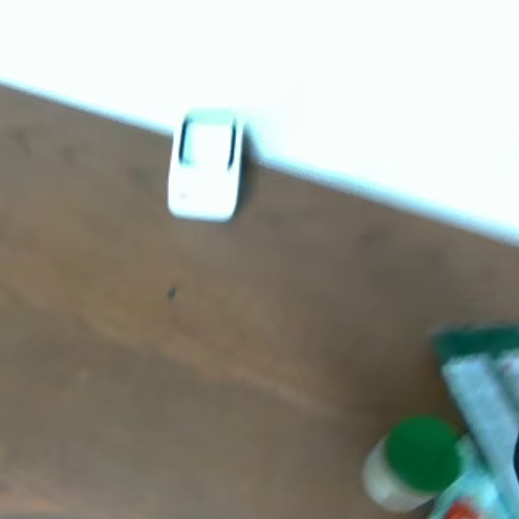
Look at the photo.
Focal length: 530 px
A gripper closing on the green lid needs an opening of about 6.5 centimeters.
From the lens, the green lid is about 45.6 centimeters away.
